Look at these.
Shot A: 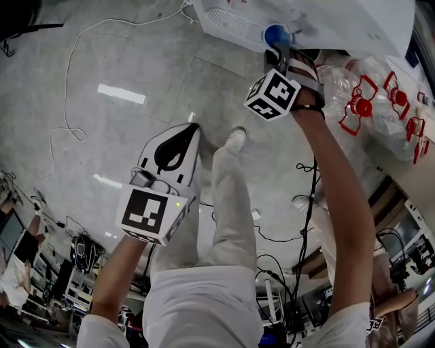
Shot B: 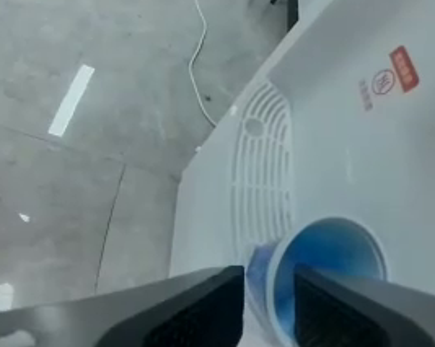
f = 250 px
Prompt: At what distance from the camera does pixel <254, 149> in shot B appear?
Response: Approx. 221 mm.

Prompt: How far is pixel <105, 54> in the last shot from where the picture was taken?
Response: Approx. 690 mm.

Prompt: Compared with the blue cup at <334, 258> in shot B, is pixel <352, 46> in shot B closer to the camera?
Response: Nope.

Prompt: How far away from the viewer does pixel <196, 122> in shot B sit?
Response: Approx. 726 mm.

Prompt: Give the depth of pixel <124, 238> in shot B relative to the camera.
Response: Approx. 579 mm.

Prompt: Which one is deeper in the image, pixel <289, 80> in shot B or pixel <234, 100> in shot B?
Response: Pixel <234, 100> in shot B.

